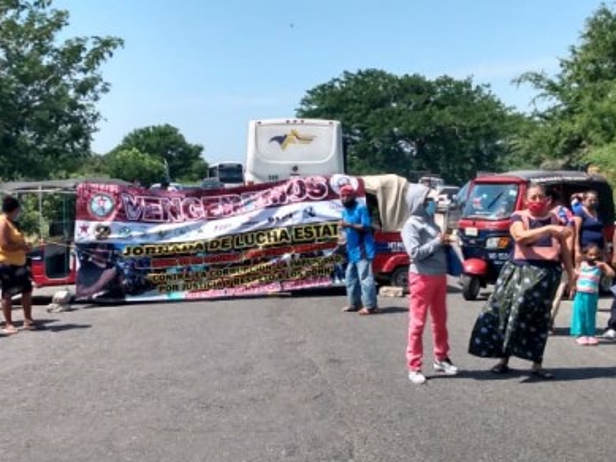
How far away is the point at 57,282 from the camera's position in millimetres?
16347

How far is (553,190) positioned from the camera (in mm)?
15498

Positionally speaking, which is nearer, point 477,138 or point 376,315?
point 376,315

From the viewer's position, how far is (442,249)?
9.23 metres

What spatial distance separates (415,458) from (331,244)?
10232mm

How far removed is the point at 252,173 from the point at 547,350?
44.2 ft

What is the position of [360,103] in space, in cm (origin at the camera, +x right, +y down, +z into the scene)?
(379, -924, 7725)

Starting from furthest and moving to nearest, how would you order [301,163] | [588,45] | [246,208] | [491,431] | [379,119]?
[379,119] > [588,45] > [301,163] > [246,208] > [491,431]

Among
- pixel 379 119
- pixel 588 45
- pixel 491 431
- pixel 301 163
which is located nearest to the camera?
pixel 491 431

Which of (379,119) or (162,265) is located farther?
(379,119)

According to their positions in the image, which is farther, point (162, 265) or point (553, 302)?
point (162, 265)

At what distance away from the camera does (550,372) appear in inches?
374

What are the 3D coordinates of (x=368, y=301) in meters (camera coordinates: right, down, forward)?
(0.81, 0.94, 14.29)

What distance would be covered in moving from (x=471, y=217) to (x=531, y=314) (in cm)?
620

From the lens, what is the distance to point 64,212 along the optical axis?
19069 mm

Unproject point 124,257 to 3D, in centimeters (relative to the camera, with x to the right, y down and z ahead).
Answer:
(-279, 40, 1619)

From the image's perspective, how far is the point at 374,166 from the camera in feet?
252

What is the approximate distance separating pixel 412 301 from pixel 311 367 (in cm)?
122

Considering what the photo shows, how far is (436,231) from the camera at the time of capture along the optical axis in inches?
360

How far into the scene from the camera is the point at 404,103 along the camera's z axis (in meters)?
77.1

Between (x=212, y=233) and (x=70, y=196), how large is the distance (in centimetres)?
613

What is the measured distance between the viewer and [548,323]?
30.6ft

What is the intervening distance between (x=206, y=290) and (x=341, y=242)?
2.22 m
